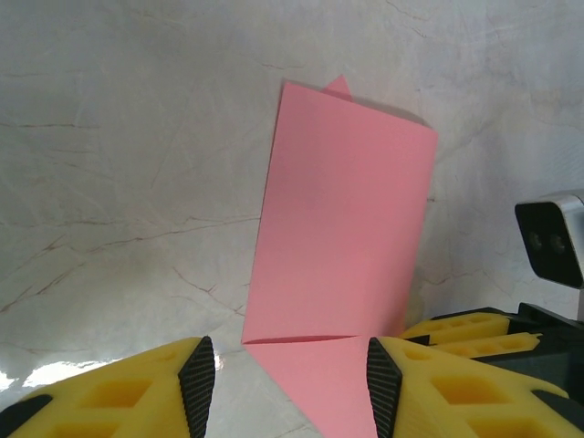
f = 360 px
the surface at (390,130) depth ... 16.3 centimeters
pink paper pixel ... (342,229)
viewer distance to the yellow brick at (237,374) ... No yellow brick in this image
